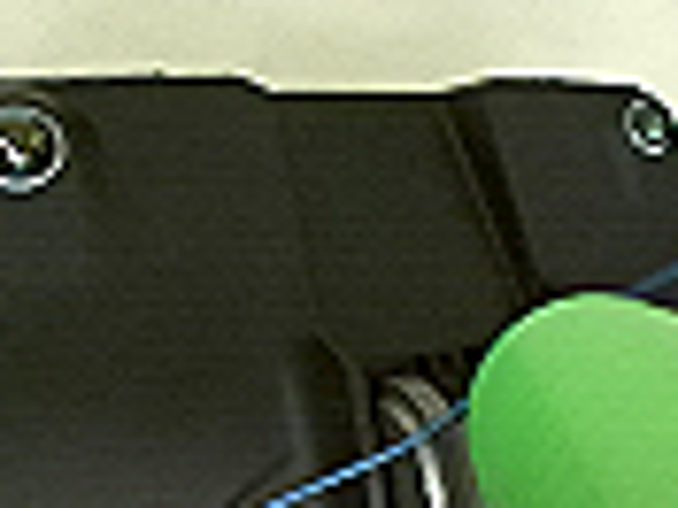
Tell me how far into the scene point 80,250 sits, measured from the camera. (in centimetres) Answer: 43.5 cm.
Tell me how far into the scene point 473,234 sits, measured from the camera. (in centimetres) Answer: 58.1 cm.
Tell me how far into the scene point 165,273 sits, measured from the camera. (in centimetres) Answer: 44.3 cm.
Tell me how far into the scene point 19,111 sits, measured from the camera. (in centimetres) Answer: 44.2 cm.
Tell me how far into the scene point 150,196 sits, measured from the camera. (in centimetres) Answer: 45.6 cm.
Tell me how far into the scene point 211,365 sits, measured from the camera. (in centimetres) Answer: 43.1 cm.
